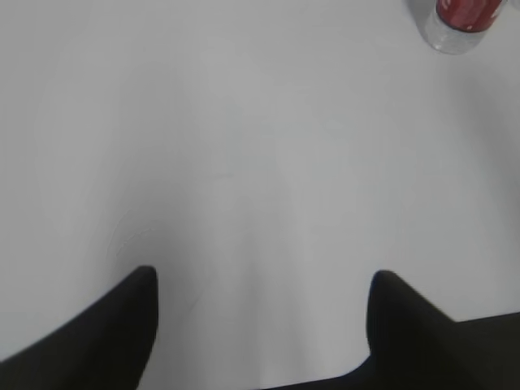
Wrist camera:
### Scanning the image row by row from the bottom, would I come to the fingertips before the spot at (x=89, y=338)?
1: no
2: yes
1

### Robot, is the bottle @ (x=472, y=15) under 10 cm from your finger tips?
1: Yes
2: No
2

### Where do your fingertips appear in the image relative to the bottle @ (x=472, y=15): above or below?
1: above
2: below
2

